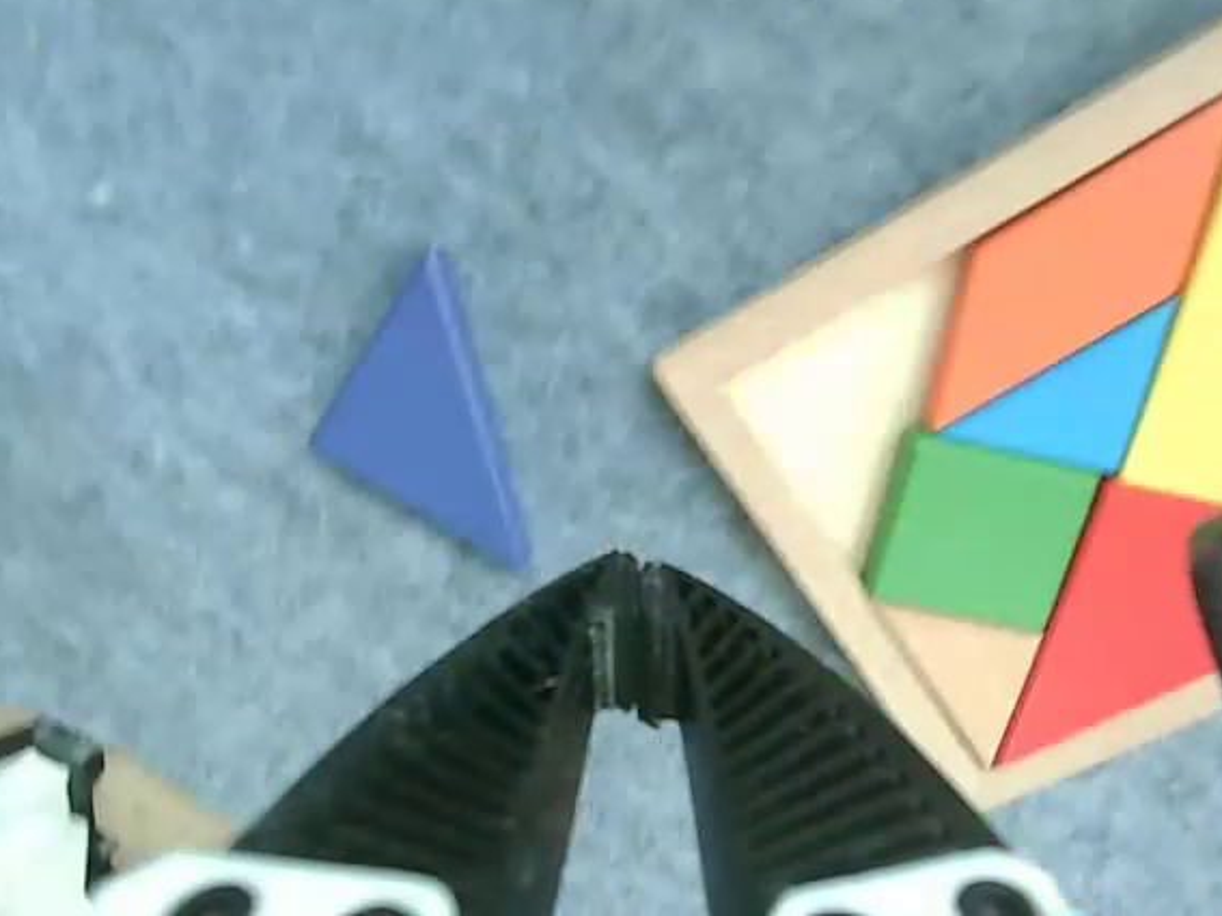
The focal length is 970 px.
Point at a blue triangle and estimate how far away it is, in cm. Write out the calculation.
Position in the image: (1074, 414)
Opposite edges: (1058, 365), (1117, 468)
Span in pixels = √((1117 − 1058)² + (468 − 365)²) = 119 px
Physical span ≈ 2.3 cm
Depth = focal length × physical span ÷ span in pixels = 970 × 2.3 ÷ 119 = 18.7 cm
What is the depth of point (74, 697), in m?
0.21
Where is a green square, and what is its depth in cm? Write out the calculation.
Position in the image: (977, 529)
Opposite edges: (882, 511), (1070, 557)
Span in pixels = √((1070 − 882)² + (557 − 511)²) = 194 px
Physical span ≈ 3.6 cm
Depth = focal length × physical span ÷ span in pixels = 970 × 3.6 ÷ 194 = 18.0 cm
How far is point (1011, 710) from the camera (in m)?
0.20
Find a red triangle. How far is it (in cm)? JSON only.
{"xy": [1126, 636], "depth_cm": 18.8}
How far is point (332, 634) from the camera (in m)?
0.20
